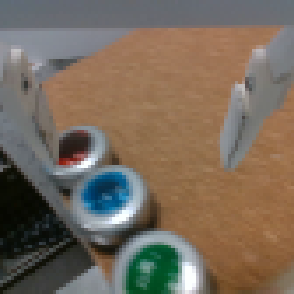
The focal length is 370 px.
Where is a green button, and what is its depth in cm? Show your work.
Location: (155, 267)
Opposite edges: (117, 262), (201, 262)
Size in the image = 201 - 117 = 84 px
Actual size ≈ 5.9 cm
Depth = focal length × actual size / size in the image = 370 × 5.9 / 84 = 26.0 cm
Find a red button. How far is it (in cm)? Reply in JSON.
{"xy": [71, 155], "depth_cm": 34.3}
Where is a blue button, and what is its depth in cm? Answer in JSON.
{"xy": [106, 194], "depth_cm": 29.8}
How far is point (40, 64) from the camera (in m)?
1.070
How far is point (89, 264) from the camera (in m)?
1.982
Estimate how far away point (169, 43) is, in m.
0.500
